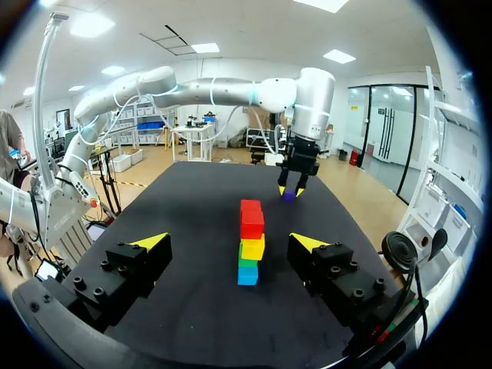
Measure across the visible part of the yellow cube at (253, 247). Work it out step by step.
Actual size ≈ 3.0 cm
Endpoints: (242, 247), (264, 247)
Apparent size = 264 − 242 = 22 px
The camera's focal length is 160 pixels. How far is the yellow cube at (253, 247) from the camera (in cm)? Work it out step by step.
Depth = focal length × actual size / apparent size = 160 × 3.0 / 22 = 21.8 cm
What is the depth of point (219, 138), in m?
4.320
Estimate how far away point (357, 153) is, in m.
3.528
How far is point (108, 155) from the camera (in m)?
1.169
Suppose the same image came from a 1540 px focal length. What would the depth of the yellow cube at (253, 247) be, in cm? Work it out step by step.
Depth = focal length × actual size / apparent size = 1540 × 3.0 / 22 = 210.0 cm
